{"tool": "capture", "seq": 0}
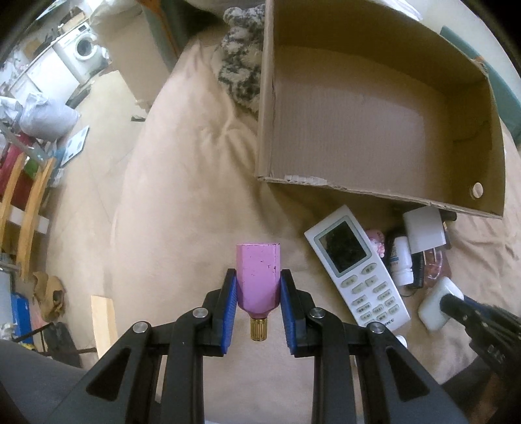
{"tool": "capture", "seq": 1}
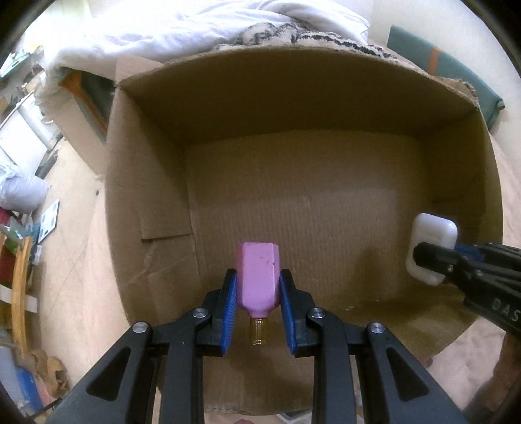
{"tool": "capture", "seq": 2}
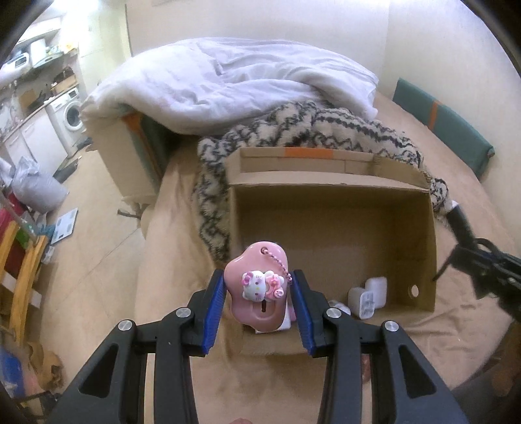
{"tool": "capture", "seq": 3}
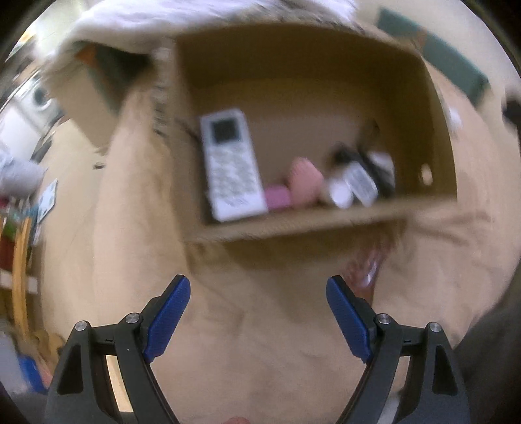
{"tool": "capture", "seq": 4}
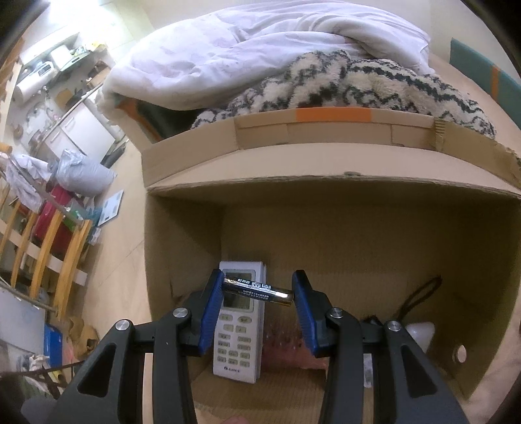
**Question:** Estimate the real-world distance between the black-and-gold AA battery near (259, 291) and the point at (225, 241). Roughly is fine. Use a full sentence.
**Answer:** The straight-line distance between the black-and-gold AA battery near (259, 291) and the point at (225, 241) is 0.11 meters.

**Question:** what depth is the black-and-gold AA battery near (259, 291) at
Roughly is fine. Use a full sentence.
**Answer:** The distance between the lens and the black-and-gold AA battery near (259, 291) is 0.11 meters.

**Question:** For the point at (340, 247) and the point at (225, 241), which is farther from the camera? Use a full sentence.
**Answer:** Out of the point at (340, 247) and the point at (225, 241), the one further from the camera is the point at (225, 241).

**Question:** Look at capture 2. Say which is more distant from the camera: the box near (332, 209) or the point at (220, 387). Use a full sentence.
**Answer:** In terms of distance to the camera, between the box near (332, 209) and the point at (220, 387) the larger belongs to the box near (332, 209).

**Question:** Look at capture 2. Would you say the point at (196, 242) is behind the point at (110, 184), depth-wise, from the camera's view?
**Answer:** Nope

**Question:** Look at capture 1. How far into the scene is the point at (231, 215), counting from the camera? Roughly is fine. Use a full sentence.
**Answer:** The distance from the camera to the point at (231, 215) is 0.17 meters.

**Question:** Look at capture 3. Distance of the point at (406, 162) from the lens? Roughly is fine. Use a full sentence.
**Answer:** The point at (406, 162) has a depth from the camera of 0.22 meters.

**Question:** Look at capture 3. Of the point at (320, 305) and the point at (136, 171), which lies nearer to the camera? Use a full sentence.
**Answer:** Looking at the point at (320, 305) and the point at (136, 171), what sits nearer the lens is the point at (320, 305).

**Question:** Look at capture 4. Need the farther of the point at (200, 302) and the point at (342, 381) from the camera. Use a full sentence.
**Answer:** Seen from the camera, of the point at (200, 302) and the point at (342, 381) the further one is the point at (200, 302).

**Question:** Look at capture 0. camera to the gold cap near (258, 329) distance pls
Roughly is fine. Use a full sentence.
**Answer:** Looking through the camera, the gold cap near (258, 329) is about 0.10 meters away.

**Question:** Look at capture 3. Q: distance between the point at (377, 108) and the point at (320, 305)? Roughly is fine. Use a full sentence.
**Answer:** The vector from the point at (377, 108) to the point at (320, 305) has a length of 0.27 meters.

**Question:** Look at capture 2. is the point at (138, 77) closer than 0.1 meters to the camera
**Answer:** Nope

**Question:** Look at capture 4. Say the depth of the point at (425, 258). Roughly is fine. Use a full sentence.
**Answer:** The camera sees the point at (425, 258) at a depth of 0.14 meters.

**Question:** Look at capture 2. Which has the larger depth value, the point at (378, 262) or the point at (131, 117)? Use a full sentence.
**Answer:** Between the point at (378, 262) and the point at (131, 117), the greater distance from the camera belongs to the point at (131, 117).

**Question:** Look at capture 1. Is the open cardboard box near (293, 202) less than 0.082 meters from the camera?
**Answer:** Nope

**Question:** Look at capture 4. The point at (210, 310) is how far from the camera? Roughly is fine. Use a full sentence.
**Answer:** The distance from the camera to the point at (210, 310) is 0.08 meters.

